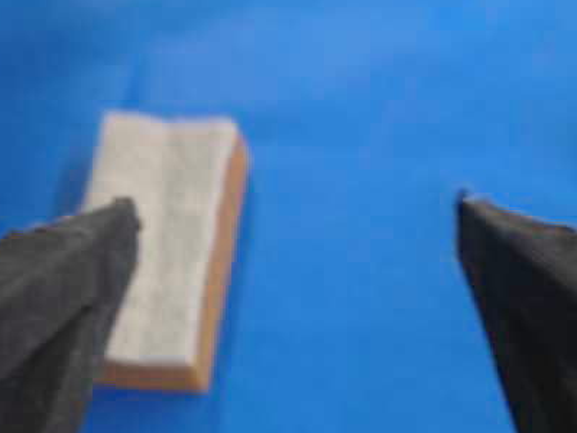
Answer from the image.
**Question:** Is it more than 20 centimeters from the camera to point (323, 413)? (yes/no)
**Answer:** Yes.

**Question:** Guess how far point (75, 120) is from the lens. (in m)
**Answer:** About 0.399 meters from the camera.

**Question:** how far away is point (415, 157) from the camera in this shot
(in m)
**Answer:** Roughly 0.379 meters from the viewpoint.

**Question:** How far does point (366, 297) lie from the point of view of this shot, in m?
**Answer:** The camera is 0.347 meters from point (366, 297).

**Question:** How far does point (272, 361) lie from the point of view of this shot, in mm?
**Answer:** About 336 millimeters from the camera.

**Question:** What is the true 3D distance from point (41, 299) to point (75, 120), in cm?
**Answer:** The distance is about 28.8 centimeters.

